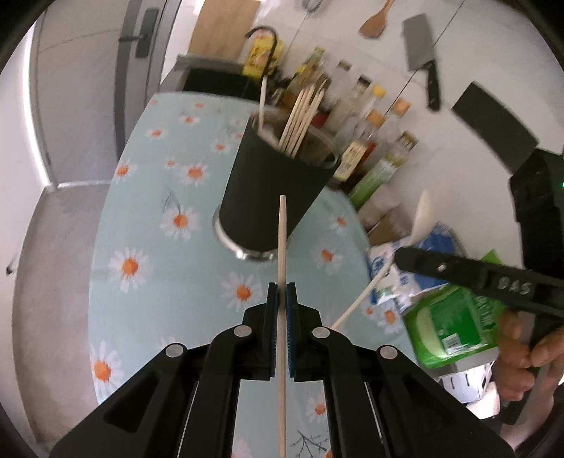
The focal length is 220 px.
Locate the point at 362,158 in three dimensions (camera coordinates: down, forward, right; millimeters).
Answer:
(-165, 426, 169)

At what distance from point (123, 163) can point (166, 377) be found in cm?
38.6

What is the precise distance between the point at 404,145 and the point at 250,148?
0.318m

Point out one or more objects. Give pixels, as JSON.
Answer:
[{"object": "cleaver", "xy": [421, 58]}, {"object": "white wall", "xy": [469, 49]}]

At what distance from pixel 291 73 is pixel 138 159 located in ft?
2.757

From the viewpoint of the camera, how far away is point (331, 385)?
54 millimetres

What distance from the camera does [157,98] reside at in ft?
1.485

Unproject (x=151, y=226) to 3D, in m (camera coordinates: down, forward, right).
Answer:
(-0.013, 0.261, -0.182)

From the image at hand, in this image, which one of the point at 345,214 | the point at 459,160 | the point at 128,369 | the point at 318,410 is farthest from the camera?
the point at 345,214

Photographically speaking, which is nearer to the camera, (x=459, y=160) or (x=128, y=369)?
(x=128, y=369)

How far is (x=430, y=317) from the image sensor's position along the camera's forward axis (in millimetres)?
298

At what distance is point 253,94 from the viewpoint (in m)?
0.825

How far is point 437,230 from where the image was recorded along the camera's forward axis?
325 mm

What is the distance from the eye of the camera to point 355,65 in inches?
18.76

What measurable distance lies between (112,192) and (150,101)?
1.194ft

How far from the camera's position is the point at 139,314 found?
0.194 meters

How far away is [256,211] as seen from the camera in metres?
0.236

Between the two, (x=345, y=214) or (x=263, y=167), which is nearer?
(x=263, y=167)
